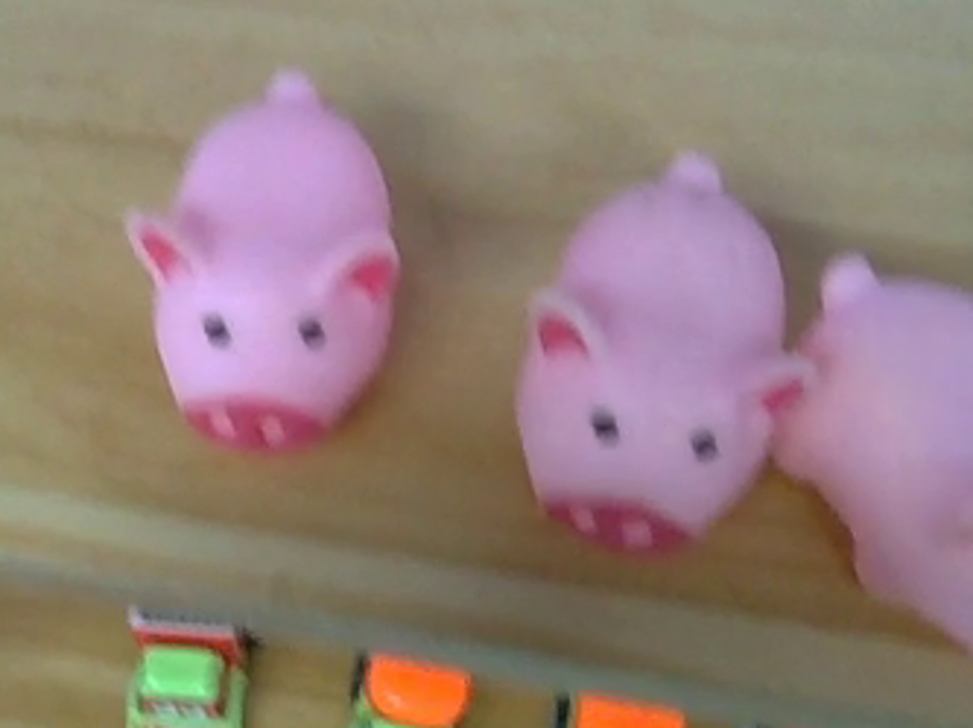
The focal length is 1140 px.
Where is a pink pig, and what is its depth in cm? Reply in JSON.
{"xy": [273, 264], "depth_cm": 13.7}
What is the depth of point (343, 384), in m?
0.144
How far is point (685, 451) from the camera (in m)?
0.130
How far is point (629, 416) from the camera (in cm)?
13.0
